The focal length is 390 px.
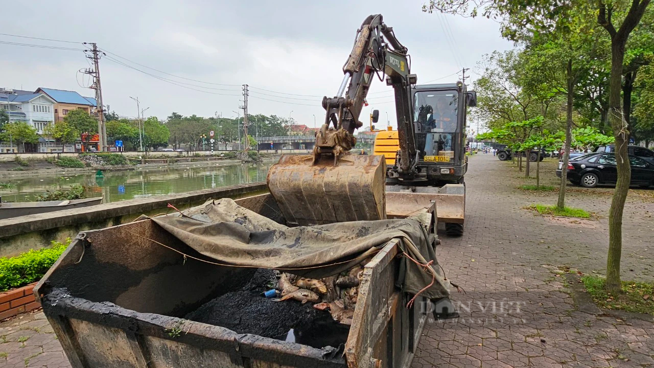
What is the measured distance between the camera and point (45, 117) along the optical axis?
224 ft

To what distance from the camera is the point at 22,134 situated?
47.5 m

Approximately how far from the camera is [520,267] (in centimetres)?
598

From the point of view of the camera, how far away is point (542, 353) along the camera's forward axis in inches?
141

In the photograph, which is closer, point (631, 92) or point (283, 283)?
point (283, 283)

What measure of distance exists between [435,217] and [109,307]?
11.8 ft

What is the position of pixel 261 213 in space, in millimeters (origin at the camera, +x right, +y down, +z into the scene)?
(-864, 397, 5145)

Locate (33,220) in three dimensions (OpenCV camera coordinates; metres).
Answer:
(-3.60, 0.44, 4.76)

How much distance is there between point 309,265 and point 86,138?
60.9 meters

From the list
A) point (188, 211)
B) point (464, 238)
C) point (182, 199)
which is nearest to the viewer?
point (188, 211)

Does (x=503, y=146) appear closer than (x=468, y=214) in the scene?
No

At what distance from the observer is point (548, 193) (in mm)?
14312

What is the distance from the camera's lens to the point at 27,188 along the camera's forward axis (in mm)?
28781

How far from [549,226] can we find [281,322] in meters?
7.50

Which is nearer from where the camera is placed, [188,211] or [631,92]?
[188,211]

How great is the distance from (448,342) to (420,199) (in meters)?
3.86

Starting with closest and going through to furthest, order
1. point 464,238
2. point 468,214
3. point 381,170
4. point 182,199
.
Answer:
point 381,170, point 182,199, point 464,238, point 468,214

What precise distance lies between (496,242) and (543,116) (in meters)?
10.5

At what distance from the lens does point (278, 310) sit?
13.0 feet

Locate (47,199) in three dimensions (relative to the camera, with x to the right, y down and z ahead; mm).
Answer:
(-7750, 432, 10742)

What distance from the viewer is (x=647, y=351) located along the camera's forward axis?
357 centimetres

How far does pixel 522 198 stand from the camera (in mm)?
13398

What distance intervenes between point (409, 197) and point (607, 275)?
11.0 ft
